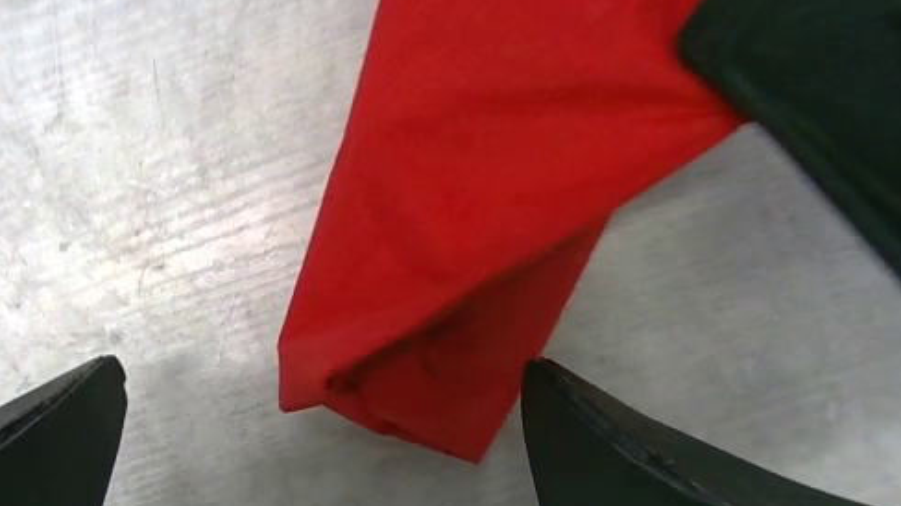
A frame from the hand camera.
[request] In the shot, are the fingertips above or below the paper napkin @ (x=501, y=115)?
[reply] Below.
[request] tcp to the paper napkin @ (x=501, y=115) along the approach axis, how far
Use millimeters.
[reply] 39 millimeters.
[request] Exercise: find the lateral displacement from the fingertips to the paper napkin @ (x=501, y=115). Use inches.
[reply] Right 1.4 inches.
